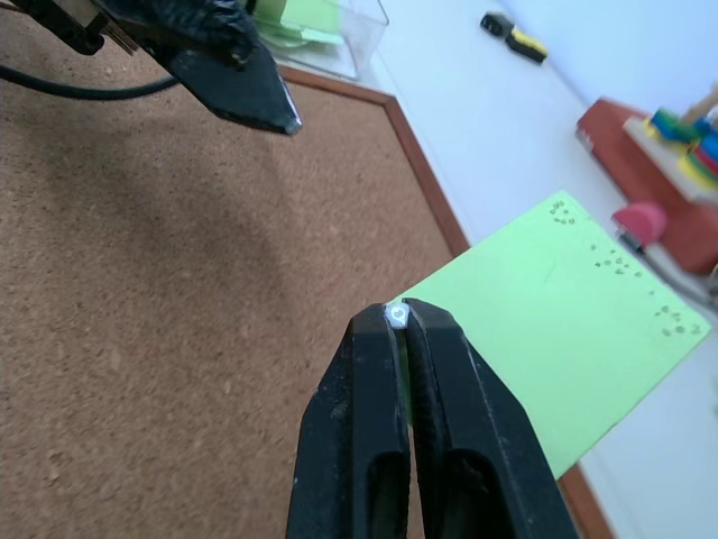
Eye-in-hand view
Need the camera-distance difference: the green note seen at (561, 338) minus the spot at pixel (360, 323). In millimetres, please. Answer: 29 millimetres
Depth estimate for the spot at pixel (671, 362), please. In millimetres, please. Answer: 114 millimetres
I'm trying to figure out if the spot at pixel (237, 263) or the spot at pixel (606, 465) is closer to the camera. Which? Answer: The spot at pixel (237, 263)
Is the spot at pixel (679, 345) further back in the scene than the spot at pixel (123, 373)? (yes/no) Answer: No
